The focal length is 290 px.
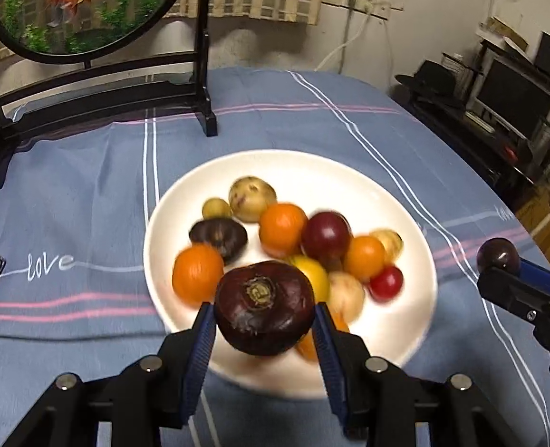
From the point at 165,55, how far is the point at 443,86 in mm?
1141

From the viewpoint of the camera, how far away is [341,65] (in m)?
1.085

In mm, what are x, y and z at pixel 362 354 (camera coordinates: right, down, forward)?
(28, 40, 81)

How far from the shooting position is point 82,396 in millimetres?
57

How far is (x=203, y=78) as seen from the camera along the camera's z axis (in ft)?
1.281

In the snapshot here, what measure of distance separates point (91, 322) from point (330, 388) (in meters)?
0.188

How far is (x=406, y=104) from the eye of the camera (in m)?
1.233

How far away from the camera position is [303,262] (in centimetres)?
19.4

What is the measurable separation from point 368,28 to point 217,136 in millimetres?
1052

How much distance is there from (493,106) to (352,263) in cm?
147.7

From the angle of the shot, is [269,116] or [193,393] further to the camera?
[269,116]

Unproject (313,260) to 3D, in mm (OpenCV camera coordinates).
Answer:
(27, 25, 200)

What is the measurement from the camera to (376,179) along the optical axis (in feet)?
1.188

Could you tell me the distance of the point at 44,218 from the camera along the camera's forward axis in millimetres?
242

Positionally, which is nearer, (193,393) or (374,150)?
(193,393)

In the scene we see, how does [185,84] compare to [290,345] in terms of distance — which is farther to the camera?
[185,84]

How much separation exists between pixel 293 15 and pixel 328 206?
2.779 feet

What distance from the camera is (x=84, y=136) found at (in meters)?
0.357

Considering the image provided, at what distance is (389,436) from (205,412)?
6.19 inches

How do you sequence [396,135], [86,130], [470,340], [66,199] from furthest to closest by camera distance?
[396,135] > [86,130] > [66,199] > [470,340]

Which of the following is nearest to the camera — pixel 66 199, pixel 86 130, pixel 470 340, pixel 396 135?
pixel 470 340

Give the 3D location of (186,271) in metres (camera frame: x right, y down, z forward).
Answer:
(-0.059, 0.032, 0.186)

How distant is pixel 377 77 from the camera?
1.186 m
